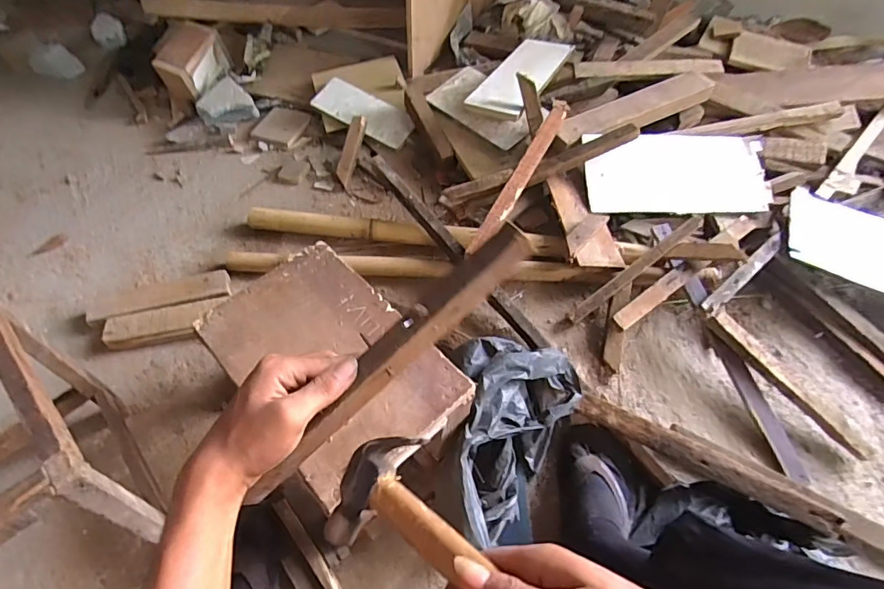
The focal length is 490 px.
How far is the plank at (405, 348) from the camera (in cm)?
36.4
